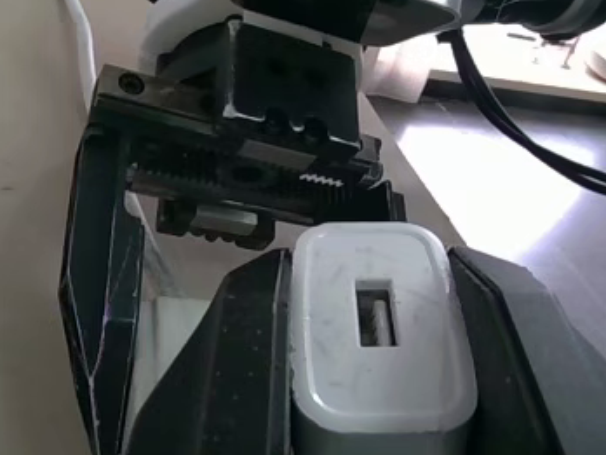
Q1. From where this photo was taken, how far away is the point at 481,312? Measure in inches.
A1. around 3.2 inches

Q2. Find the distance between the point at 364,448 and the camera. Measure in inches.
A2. around 3.0 inches

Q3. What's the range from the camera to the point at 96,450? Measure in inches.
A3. around 5.2 inches

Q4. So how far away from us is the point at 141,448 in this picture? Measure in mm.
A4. around 63 millimetres

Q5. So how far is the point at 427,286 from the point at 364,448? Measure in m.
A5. around 0.024 metres

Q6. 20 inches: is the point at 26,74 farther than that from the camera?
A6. no

